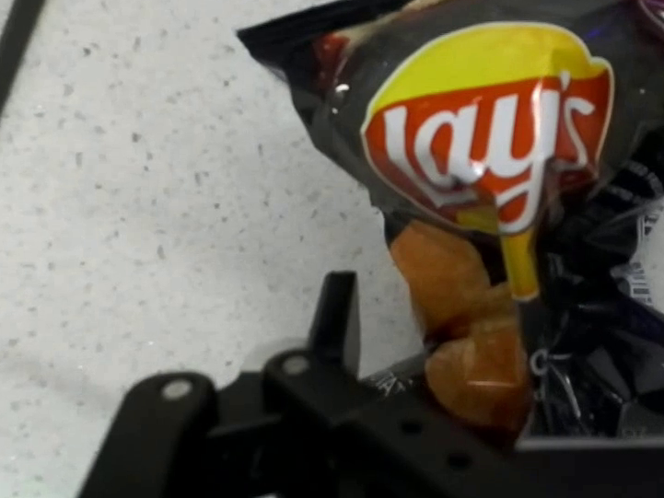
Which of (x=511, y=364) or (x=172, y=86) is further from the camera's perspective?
(x=172, y=86)

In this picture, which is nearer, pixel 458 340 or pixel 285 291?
pixel 458 340

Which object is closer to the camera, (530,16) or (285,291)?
(530,16)

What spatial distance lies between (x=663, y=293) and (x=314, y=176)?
0.118 meters

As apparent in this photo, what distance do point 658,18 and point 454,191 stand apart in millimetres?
57

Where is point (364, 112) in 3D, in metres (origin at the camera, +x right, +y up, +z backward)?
(0.007, 0.030, -0.149)

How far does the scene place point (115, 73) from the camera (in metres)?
0.203

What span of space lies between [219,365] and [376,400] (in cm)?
14.6

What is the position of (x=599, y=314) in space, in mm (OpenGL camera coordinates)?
(71, -17, -172)

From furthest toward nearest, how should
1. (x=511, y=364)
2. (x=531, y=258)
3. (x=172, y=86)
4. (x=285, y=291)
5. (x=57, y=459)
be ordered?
1. (x=57, y=459)
2. (x=285, y=291)
3. (x=172, y=86)
4. (x=511, y=364)
5. (x=531, y=258)

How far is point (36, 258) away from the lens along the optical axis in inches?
9.02

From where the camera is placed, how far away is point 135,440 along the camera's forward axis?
10.0 cm

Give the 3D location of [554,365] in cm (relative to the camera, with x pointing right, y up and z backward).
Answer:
(5.7, -3.0, -16.7)

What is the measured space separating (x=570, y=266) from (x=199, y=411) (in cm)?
10.4

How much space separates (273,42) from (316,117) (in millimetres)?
23

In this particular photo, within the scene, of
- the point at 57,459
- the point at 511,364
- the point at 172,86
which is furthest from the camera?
the point at 57,459

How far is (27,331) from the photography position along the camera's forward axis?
24.0 centimetres

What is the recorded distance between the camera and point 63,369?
244 millimetres

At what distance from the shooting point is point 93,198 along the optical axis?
0.219 m

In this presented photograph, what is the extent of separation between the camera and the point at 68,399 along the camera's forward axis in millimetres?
248

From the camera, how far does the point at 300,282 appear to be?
221 millimetres

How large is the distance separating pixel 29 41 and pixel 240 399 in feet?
0.459

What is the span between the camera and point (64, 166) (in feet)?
0.709
